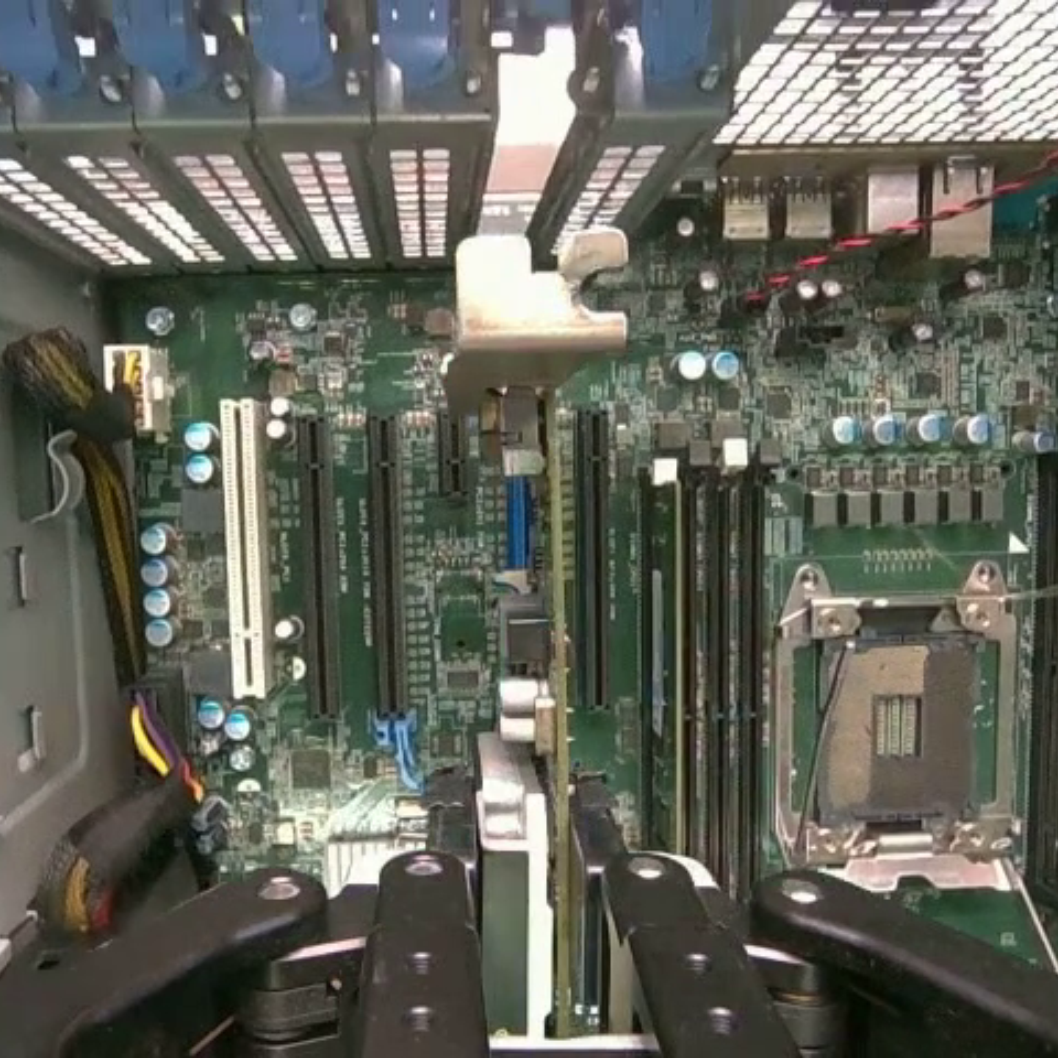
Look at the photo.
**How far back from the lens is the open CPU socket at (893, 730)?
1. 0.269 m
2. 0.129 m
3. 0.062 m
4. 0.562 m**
1.

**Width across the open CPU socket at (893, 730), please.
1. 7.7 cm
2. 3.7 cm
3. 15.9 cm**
1.

